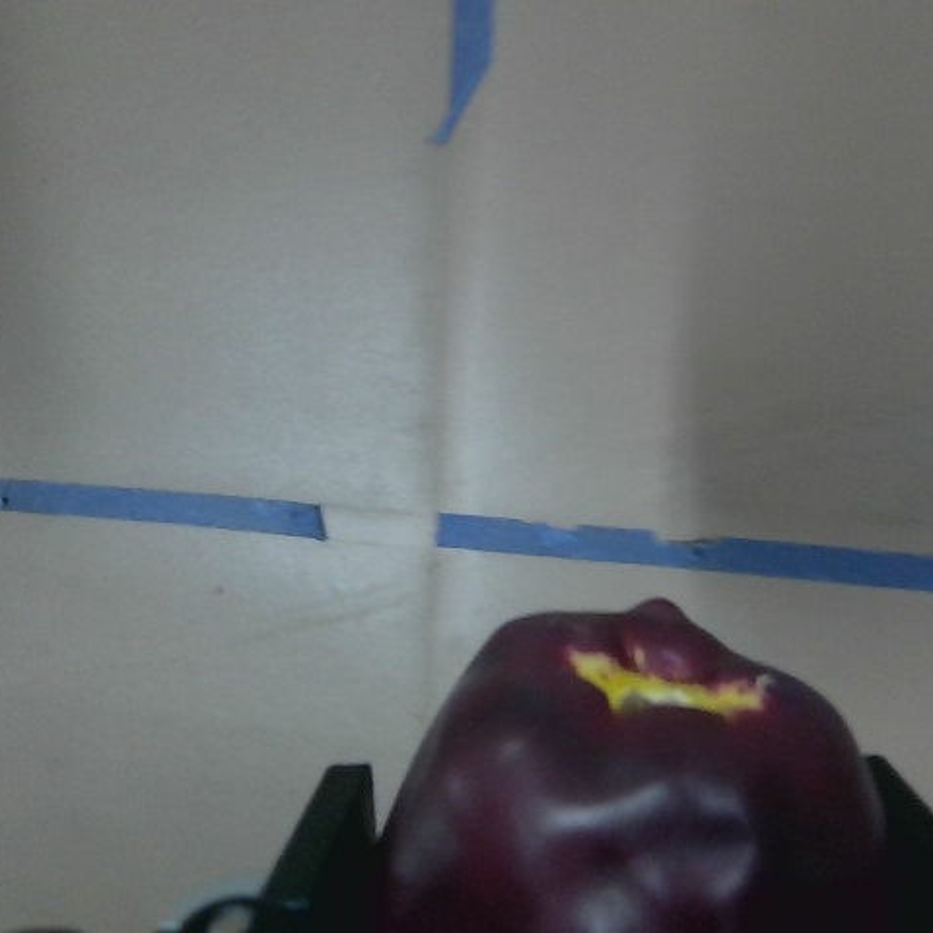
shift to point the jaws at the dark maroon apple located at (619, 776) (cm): right: 0.1 / up: 1.3
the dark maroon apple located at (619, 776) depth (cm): 13.7
